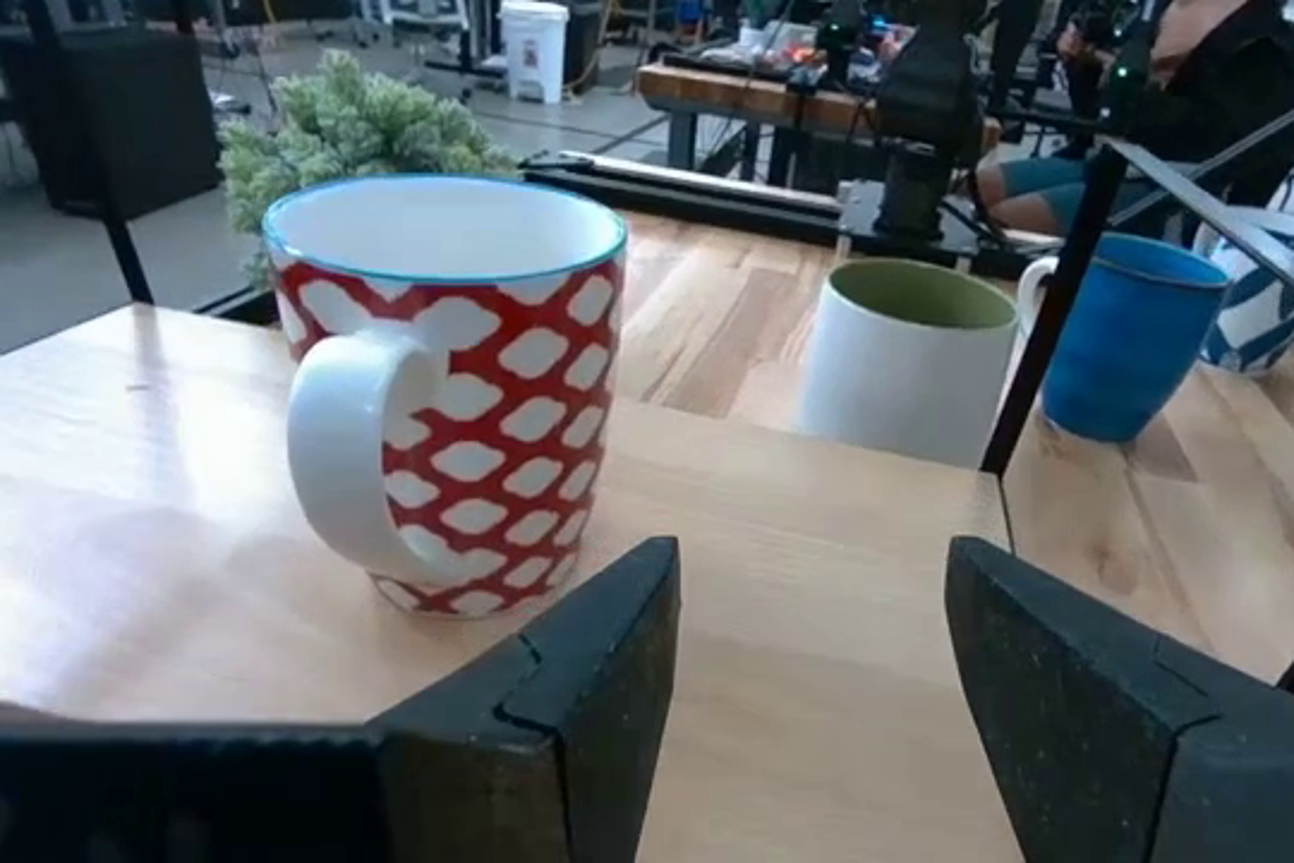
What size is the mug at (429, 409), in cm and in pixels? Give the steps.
True span ≈ 12.2 cm
Opposite edges: (412, 610), (449, 175)
Apparent span = √((449 - 412)² + (610 - 175)²) = 437 px
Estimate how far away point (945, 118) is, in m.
0.630
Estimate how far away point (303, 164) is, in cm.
35.3
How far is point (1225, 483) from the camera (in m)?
0.434
